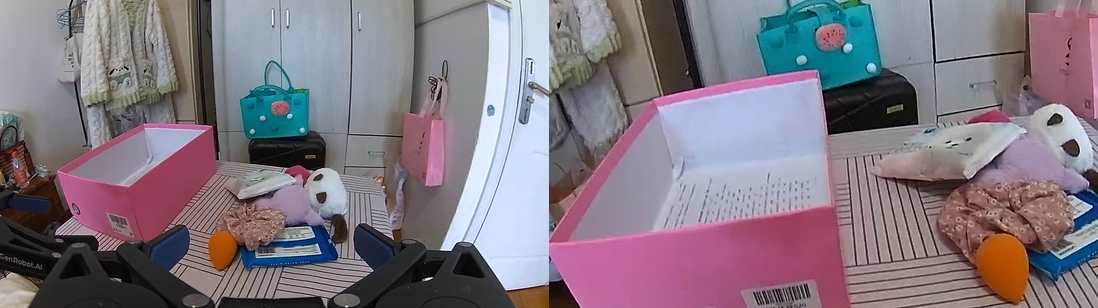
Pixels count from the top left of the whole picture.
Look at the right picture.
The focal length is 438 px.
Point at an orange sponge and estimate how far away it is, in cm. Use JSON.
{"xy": [1003, 268], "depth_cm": 30.8}
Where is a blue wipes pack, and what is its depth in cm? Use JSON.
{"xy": [1084, 235], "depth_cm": 34.6}
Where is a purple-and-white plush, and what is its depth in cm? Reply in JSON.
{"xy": [1058, 144], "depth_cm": 41.2}
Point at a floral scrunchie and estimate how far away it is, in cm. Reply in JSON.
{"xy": [1005, 212], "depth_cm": 34.3}
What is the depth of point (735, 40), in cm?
112.4
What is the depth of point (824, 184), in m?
0.47
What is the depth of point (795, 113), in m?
0.49
